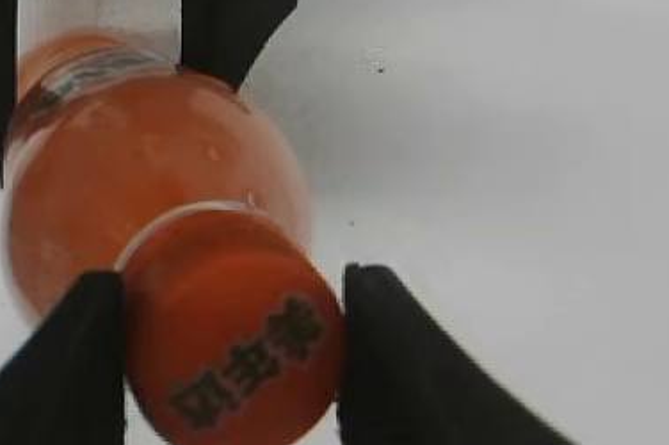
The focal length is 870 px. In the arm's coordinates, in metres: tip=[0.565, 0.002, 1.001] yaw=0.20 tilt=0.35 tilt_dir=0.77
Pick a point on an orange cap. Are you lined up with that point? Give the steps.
Orange cap: at (235, 355)
Spot straight below the gripper: (235, 339)
Error right in the picture: about -0.003 m
Error up in the picture: about 0.003 m
Picture right, in the arm's axes = (cos(yaw), sin(yaw)) = (cos(0.20), sin(0.20)) = (0.980, 0.199)
Picture up, in the arm's axes = (-sin(yaw), cos(yaw)) = (-0.199, 0.980)
Move = error right * picture right + error up * picture up = -0.003 * (0.980, 0.199) + 0.003 * (-0.199, 0.980) = (-0.004, 0.002) m
New position = tip + move = (0.565, 0.002) + (-0.004, 0.002) = (0.561, 0.004) m
Distance to move = sqrt((-0.004)^2 + 0.002^2) = 0.004 m
Lined up (within 0.02 m)? 0.004 < 0.02, so yes
